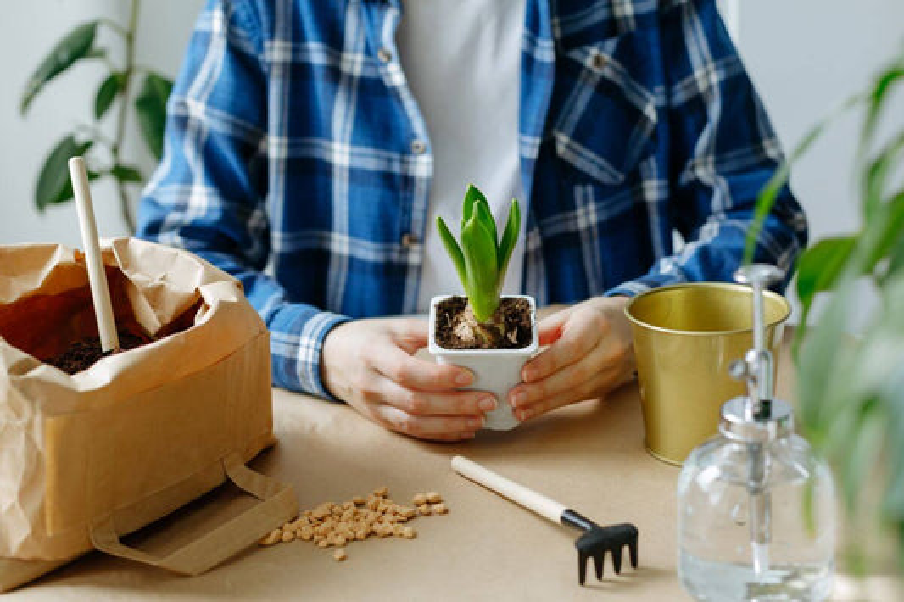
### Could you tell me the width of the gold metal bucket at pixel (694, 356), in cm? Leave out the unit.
13.3

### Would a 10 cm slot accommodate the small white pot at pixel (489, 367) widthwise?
yes

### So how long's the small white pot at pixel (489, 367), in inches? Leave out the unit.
4.3

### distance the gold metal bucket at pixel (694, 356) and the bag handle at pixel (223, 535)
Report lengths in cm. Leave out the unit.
34.9

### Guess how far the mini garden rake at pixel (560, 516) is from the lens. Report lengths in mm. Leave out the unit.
1114

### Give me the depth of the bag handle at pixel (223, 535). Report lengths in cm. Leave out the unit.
112.7

